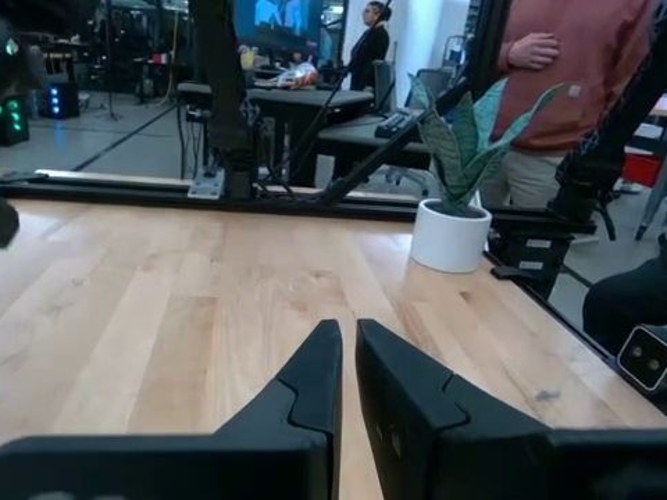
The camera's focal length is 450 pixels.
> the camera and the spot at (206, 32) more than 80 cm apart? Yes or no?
No
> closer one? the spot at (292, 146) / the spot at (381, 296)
The spot at (381, 296)
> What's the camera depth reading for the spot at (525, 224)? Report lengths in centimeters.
84.0 cm
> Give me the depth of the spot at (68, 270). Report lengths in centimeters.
48.8 cm
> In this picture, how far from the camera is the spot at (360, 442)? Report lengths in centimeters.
31.7 cm
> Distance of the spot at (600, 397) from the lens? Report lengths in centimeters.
40.1 cm
